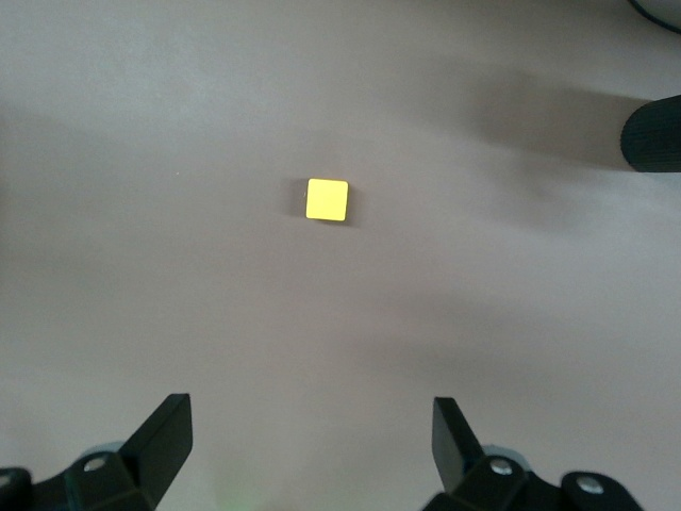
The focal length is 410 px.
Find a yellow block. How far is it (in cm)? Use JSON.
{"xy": [327, 194], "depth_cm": 52.2}
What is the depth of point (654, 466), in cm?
66.9
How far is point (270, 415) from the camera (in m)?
0.63
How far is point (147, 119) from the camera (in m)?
0.54
